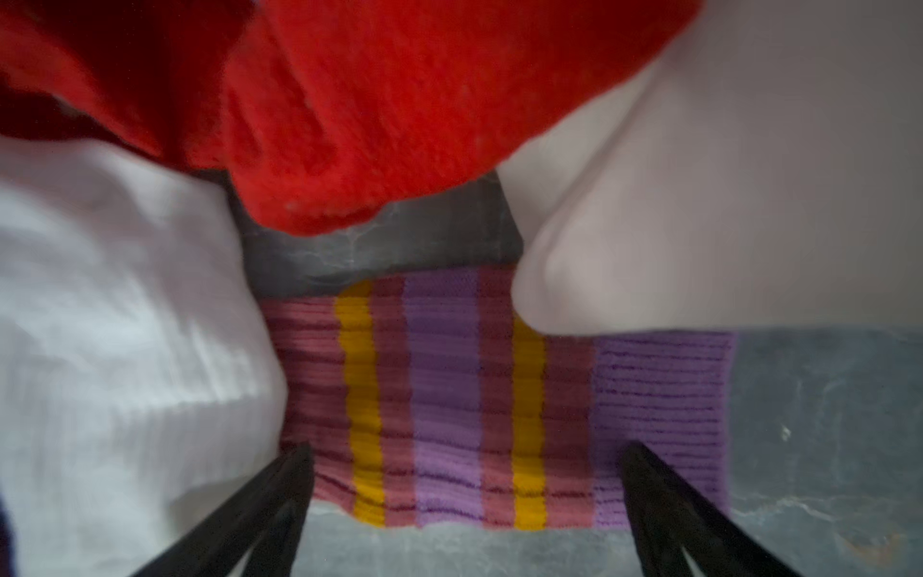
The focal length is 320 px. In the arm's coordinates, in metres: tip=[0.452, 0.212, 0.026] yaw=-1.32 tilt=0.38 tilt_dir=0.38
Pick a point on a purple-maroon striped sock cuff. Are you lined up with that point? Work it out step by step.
Purple-maroon striped sock cuff: pixel (500, 399)
Spot straight below the gripper: (466, 455)
Offset right in the image: about 0.011 m
Offset up in the image: about 0.017 m
Image right, in the arm's axes = (cos(yaw), sin(yaw)) = (cos(-1.32), sin(-1.32)) = (0.248, -0.969)
Image up, in the arm's axes = (-sin(yaw), cos(yaw)) = (0.969, 0.248)
Move = offset right * image right + offset up * image up = 0.011 * (0.248, -0.969) + 0.017 * (0.969, 0.248) = (0.019, -0.006) m
Goal = tip + move = (0.452, 0.212) + (0.019, -0.006) = (0.471, 0.206) m
Length of the move = sqrt(0.019^2 + (-0.006)^2) = 0.01992 m
Lined up (within 0.02 m)? 0.01992 < 0.02, so yes
